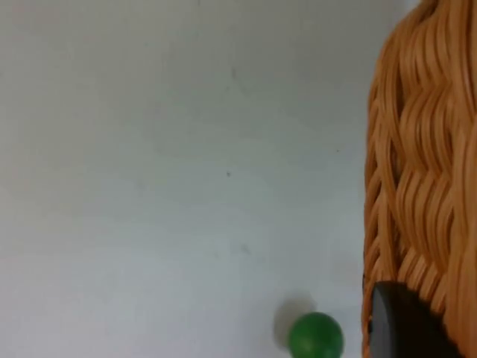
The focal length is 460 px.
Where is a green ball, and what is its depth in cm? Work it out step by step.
Location: (317, 336)
Edges: (288, 334), (343, 334)
Apparent span = 343 − 288 = 55 px
Actual span ≈ 4.3 cm
Depth = focal length × actual span / apparent span = 460 × 4.3 / 55 = 36.0 cm
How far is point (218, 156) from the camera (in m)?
0.325
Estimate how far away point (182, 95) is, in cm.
30.6
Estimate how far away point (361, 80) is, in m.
0.385
